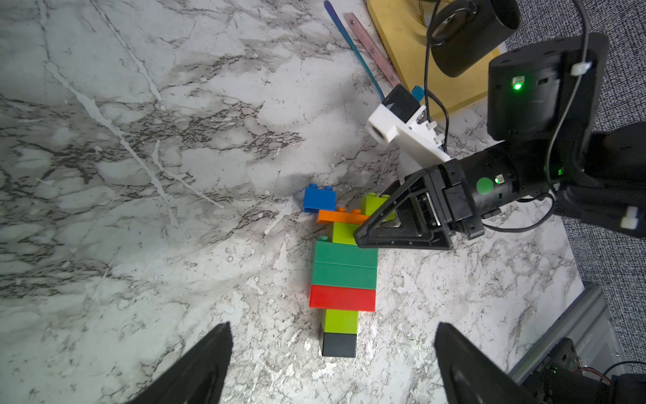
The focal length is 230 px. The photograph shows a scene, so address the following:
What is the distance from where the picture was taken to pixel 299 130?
258 mm

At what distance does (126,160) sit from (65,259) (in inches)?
3.07

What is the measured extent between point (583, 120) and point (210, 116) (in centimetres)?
30.4

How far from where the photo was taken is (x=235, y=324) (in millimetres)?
201

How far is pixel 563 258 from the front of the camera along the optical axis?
18.23 inches

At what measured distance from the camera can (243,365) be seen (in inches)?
7.84

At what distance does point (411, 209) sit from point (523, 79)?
0.119 m

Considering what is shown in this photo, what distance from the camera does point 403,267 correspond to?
28.9cm

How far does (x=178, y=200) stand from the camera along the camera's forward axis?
0.198 metres

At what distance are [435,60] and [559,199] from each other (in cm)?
29.6

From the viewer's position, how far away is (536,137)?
0.184 m

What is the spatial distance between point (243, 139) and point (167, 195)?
8.3 cm

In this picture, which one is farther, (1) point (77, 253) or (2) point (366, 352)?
(2) point (366, 352)

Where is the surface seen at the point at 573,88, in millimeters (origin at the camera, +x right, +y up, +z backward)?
(169, 77, -157)

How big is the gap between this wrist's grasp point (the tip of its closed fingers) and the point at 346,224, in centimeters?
13.2

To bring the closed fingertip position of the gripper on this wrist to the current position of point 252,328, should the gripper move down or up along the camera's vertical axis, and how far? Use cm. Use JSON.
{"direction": "down", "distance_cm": 5.4}

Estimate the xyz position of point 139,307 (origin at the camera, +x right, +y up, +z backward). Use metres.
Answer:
(-0.149, -0.074, -0.176)

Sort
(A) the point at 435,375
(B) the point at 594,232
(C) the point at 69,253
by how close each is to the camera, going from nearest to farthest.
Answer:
(C) the point at 69,253
(A) the point at 435,375
(B) the point at 594,232

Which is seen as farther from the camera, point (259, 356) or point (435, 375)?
point (435, 375)

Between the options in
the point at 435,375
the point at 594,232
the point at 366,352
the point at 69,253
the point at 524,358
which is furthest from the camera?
the point at 594,232

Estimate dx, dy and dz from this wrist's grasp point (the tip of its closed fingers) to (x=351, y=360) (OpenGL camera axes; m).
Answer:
(0.023, -0.104, -0.145)

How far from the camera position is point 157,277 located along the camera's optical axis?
0.184 metres

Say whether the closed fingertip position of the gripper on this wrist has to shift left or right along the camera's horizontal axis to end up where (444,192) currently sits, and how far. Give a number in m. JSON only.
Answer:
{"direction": "right", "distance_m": 0.092}

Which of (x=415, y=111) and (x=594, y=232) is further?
(x=594, y=232)

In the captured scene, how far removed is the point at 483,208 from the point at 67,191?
0.334 m

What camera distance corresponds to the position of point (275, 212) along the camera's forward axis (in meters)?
0.232

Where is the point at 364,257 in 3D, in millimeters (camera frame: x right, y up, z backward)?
(33, -46, -217)
